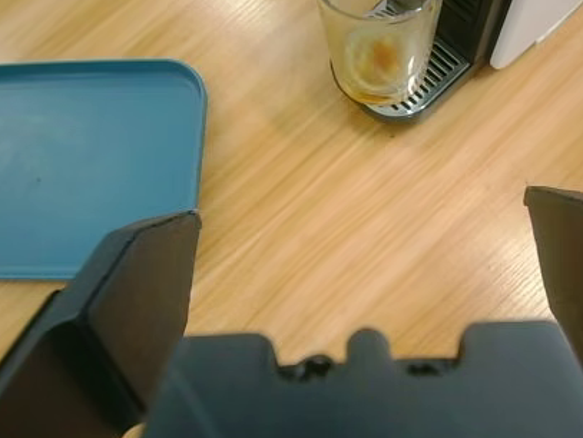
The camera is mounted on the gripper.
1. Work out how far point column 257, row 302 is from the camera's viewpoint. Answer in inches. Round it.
about 12 in
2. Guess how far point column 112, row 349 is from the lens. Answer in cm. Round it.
about 8 cm
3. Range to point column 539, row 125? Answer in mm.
about 291 mm
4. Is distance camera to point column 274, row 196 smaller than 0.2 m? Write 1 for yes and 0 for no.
0
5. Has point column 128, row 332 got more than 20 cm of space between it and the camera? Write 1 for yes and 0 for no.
0
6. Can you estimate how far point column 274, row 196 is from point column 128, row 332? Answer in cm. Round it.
about 23 cm
